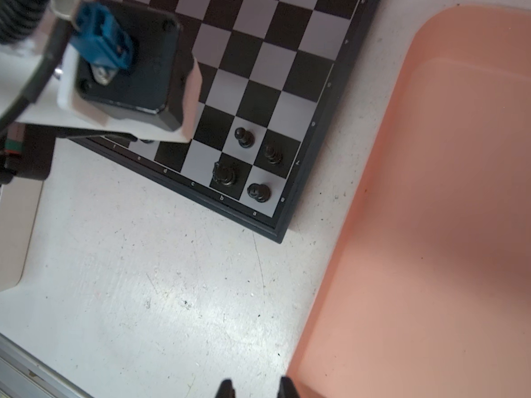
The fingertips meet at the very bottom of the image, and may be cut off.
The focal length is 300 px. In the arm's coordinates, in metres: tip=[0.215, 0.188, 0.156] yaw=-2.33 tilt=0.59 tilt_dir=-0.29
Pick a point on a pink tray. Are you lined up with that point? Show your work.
Pink tray: pixel (490, 234)
Going straight down, the gripper lands at: (303, 304)
Error right in the image ~ 0.122 m
Error up in the image ~ 0.050 m
Image right, in the arm's axes = (cos(yaw), sin(yaw)) = (cos(-2.33), sin(-2.33)) = (-0.688, -0.725)
Image up, in the arm's axes = (-sin(yaw), cos(yaw)) = (0.725, -0.688)
Move = error right * image right + error up * image up = 0.122 * (-0.688, -0.725) + 0.050 * (0.725, -0.688) = (-0.048, -0.123) m
Goal = tip + move = (0.215, 0.188) + (-0.048, -0.123) = (0.167, 0.065) m
Distance to move = sqrt((-0.048)**2 + (-0.123)**2) = 0.132 m
Lined up (within 0.02 m)? 0.132 >= 0.02, so no
